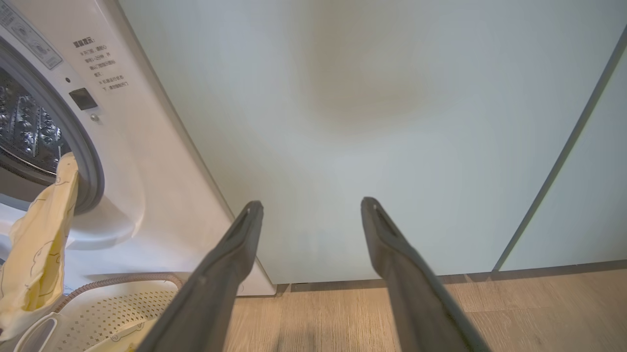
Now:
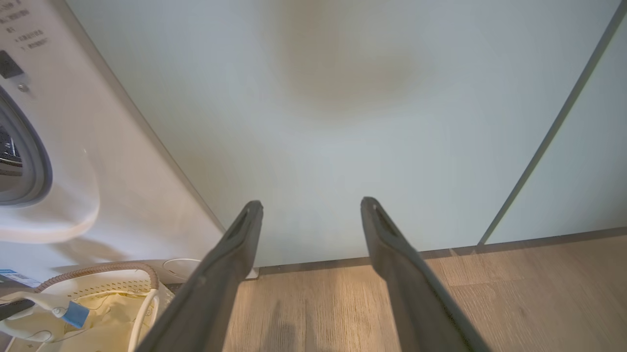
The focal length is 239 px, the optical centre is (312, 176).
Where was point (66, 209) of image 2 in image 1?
[111, 220]
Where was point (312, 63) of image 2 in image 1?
[339, 106]
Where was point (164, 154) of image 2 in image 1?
[207, 176]
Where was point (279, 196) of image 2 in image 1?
[303, 216]
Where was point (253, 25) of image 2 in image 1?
[294, 77]
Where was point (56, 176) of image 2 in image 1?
[106, 191]
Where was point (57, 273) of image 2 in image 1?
[89, 280]
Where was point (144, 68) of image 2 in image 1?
[203, 107]
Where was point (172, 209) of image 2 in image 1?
[206, 224]
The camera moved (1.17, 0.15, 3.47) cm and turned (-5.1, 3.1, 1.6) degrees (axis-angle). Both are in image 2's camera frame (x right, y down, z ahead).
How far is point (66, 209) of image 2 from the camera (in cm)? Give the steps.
In image 1: (111, 220)
Lens distortion: too large to triangulate
Depth by eye ≈ 34.1 cm
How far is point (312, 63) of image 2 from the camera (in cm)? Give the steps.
In image 1: (339, 106)
Lens distortion: small
Without the rotation = (339, 106) rotated by (5.1, -3.1, -1.6) degrees = (324, 82)
Disparity in y = 82 - 63 = 19 px
Pixels from centre = 82 - 176 = -94 px
Depth = (focal length · move down - pixels from centre · move ahead) / disparity = (239 · 0.15 - (-94) · 3.47) / 19 = (35.85 - (-326.18)) / 19 = 362.03 / 19 = 19.1 cm
